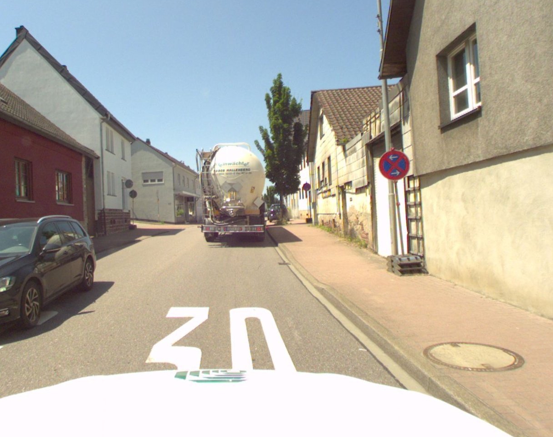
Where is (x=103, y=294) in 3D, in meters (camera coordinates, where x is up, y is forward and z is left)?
(-1.36, 7.62, 3.17)

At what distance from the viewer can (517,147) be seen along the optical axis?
18.4 feet

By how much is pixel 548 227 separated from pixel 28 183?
1556 cm

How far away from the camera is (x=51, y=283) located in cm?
605

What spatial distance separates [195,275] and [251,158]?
24.8ft

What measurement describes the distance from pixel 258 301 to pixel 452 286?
2.98 m

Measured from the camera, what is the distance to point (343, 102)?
20024mm

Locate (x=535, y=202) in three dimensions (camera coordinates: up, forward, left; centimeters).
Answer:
(19, 550, -280)

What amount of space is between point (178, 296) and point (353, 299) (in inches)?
112

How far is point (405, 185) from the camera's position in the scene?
9661mm

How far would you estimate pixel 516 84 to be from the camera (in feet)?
18.1

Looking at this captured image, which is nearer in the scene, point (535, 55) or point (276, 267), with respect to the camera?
point (535, 55)

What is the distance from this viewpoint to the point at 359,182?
14.1 metres

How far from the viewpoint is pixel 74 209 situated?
19868 millimetres

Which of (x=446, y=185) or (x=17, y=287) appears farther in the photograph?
(x=446, y=185)

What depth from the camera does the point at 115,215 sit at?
27.4 metres

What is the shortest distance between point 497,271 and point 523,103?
2.19m

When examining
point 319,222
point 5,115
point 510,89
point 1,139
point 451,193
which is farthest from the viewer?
point 319,222

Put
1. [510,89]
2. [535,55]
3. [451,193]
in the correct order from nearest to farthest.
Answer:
[535,55] → [510,89] → [451,193]

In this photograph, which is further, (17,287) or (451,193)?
(451,193)

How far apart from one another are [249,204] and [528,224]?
1170cm

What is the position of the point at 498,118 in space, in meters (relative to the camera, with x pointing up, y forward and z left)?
(1.23, 5.98, -2.66)

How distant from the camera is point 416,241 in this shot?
934cm
